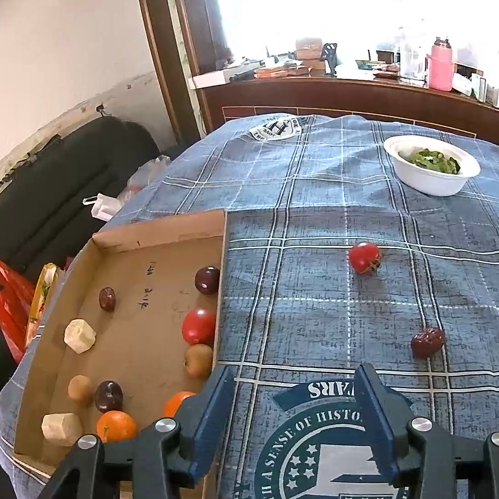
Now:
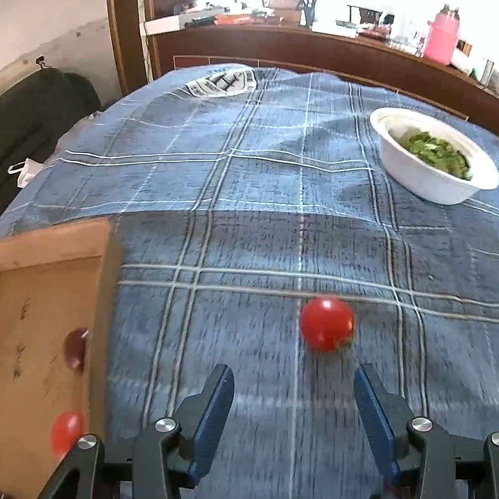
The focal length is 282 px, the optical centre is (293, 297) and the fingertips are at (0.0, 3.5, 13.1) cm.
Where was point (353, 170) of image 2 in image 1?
[377, 182]
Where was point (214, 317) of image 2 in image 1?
[296, 261]
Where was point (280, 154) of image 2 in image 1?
[327, 176]
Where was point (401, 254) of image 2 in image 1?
[410, 225]
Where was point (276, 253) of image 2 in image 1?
[331, 229]
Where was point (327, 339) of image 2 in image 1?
[365, 262]
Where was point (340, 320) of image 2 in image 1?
[372, 251]
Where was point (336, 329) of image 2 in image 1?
[369, 255]
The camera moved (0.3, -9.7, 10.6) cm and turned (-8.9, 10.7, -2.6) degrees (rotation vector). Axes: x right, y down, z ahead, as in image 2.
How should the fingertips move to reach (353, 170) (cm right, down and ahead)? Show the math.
Match in image 1: (377, 182)
Lens distortion: too large to triangulate
Estimated depth ≈ 25.9 cm
Right of the camera ≈ 6.1 cm
Down from the camera ≈ -12.8 cm
Offset = (right, down, depth) - fingertips = (6.1, -12.8, 25.9) - (0.0, 3.5, 13.1) = (6.1, -16.3, 12.8) cm
Between the fingers? no
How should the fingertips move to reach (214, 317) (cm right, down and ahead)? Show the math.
Match in image 1: (296, 261)
Lens distortion: small
With the camera's turn undone = (296, 261) rotated by (8.9, -10.7, 2.6) degrees = (245, 213)
Parallax in y = 213 - 317 = -104 px
Pixels from centre = 213 - 297 = -84 px
Depth = (focal length * move down - pixels from centre * move ahead) / parallax = (282 * (-9.7) - (-84) * 10.6) / (-104) = (-2735.4 - (-890.4)) / (-104) = -1845 / (-104) = 17.7 cm
Right of the camera = (x - centre x) * depth / focal length = (214 - 293) * 17.7 / 282 = -5.0 cm
Down from the camera = (y - centre y) * depth / focal length = (317 - 297) * 17.7 / 282 = 1.3 cm
Offset = (right, down, depth) - fingertips = (-5.0, 1.3, 17.7) - (0.0, 3.5, 13.1) = (-5.0, -2.2, 4.6) cm
Between the fingers? no
